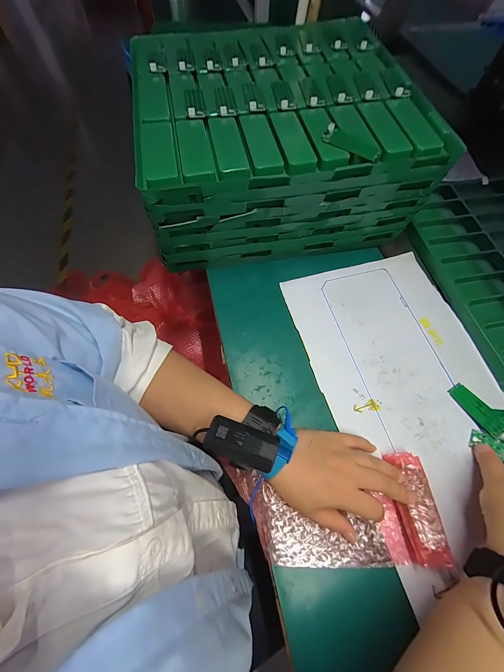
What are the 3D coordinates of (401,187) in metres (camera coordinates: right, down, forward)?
(0.200, -0.199, 0.355)

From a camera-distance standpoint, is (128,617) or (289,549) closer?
(128,617)

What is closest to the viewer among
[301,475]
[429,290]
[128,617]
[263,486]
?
[128,617]

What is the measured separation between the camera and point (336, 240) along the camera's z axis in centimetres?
42.6

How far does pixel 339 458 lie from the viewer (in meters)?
0.281

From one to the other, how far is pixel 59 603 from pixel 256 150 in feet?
1.641

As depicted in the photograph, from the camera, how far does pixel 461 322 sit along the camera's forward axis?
394 millimetres

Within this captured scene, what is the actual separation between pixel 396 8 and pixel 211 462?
116.0 centimetres

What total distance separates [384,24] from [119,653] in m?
1.229

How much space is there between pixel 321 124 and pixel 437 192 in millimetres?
281

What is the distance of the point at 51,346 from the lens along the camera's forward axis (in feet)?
0.710

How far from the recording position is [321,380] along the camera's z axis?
360 millimetres

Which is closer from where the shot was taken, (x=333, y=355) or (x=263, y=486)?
(x=263, y=486)

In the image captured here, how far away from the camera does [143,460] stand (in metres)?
0.186

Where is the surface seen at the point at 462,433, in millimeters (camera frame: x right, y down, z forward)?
(265, 122, 333)

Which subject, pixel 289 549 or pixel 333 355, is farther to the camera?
pixel 333 355

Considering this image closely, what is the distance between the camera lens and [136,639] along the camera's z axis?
0.423 ft

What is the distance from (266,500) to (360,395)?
0.175 meters

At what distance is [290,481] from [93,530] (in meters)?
0.183

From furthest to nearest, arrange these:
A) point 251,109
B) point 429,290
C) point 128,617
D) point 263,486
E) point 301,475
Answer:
1. point 429,290
2. point 251,109
3. point 263,486
4. point 301,475
5. point 128,617

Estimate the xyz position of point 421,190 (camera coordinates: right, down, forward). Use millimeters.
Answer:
(235, -201, 366)

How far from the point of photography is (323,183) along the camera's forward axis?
32.3cm

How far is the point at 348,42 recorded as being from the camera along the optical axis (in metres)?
0.419
